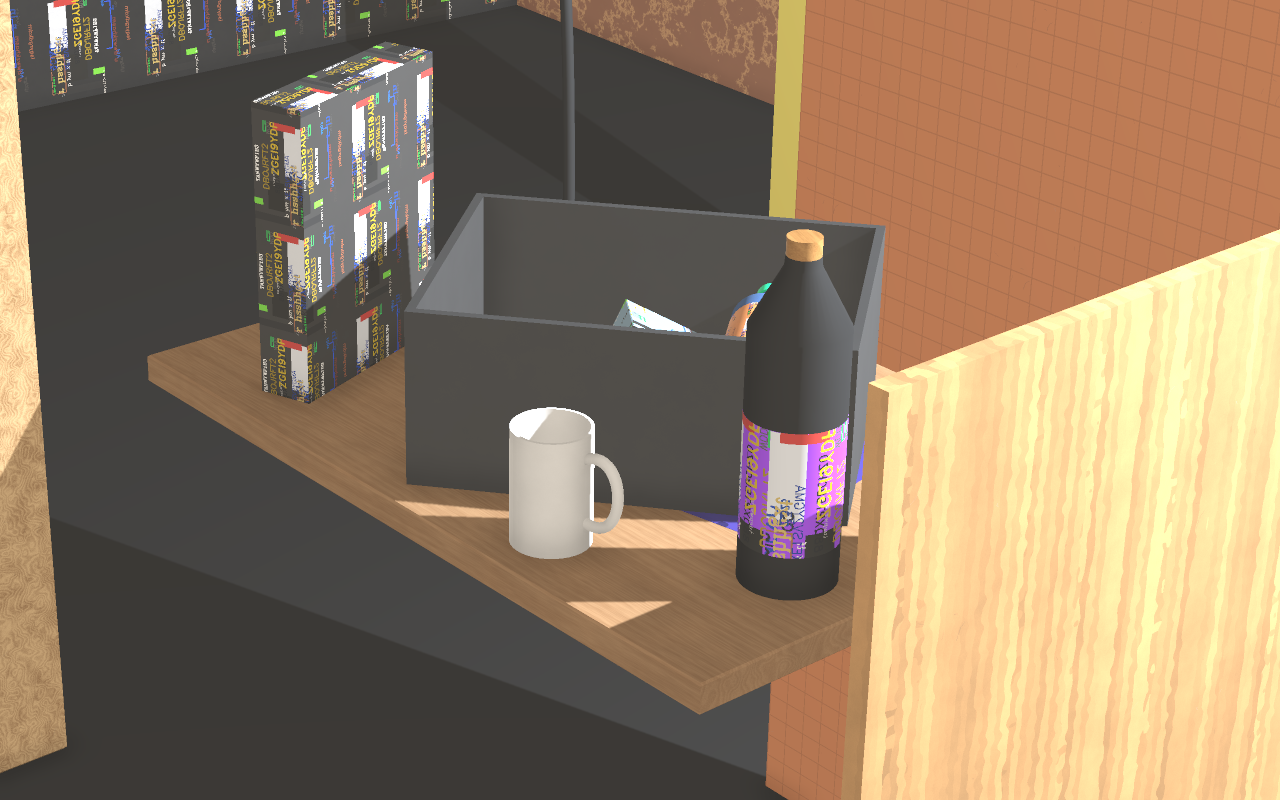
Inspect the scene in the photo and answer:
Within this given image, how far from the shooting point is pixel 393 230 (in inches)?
104.59

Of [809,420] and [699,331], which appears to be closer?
[809,420]

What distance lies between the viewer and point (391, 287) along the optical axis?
8.785 feet

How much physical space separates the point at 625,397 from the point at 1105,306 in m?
0.510

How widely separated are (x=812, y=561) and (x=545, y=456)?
0.242m

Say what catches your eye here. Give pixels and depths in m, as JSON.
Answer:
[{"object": "bottle", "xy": [794, 430], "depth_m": 2.205}, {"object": "box", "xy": [342, 216], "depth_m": 2.572}]

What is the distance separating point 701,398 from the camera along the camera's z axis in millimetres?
2366

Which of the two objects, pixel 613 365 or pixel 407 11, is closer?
pixel 613 365

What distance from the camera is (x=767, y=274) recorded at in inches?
103.28

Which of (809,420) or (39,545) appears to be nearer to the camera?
(809,420)

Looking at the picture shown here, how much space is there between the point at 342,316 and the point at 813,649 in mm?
643

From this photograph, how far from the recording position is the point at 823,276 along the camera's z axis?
7.166 ft

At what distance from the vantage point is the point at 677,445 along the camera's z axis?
238.9 cm

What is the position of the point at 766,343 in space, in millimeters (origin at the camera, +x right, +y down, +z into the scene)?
(102, -46, 2184)

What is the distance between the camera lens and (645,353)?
2.357 meters

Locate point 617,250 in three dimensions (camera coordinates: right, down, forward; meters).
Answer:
(-0.022, -0.146, 2.638)

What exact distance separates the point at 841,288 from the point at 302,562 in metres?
1.741

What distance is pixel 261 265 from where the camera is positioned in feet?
8.410
